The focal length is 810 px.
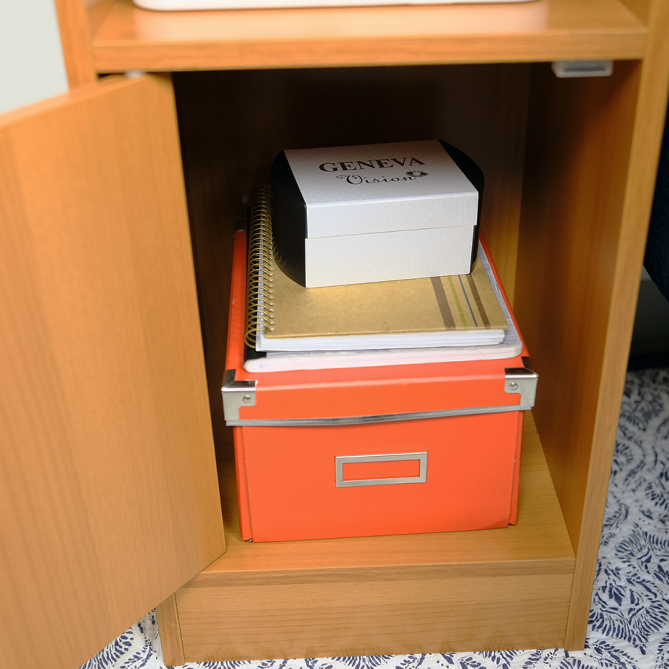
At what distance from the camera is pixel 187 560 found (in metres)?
0.68

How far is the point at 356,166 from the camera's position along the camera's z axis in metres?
0.74

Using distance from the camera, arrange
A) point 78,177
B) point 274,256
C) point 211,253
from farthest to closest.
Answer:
point 211,253, point 274,256, point 78,177

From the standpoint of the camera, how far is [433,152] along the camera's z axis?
77 centimetres

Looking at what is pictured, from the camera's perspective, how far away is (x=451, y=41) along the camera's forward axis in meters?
0.51

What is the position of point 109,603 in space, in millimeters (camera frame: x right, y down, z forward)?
(-168, 201, 610)

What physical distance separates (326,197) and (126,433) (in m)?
0.26

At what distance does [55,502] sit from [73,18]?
0.31m

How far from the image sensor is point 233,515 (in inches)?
30.5

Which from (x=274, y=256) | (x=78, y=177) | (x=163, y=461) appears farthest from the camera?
(x=274, y=256)

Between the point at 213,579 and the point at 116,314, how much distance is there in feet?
0.94

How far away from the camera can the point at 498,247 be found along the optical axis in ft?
3.07

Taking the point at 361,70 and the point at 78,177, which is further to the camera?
the point at 361,70

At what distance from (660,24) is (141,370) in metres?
0.41

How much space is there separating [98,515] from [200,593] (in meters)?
0.18

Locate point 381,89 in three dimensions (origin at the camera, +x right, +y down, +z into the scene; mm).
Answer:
(49, -252, 839)

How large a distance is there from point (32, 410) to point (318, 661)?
0.39 meters

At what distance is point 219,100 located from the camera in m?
0.83

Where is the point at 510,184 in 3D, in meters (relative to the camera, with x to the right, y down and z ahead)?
(0.20, -0.17, 0.90)

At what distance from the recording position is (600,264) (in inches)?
24.4

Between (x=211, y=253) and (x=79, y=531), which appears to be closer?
(x=79, y=531)

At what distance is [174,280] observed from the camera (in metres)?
0.58

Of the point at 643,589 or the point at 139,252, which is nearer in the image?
the point at 139,252
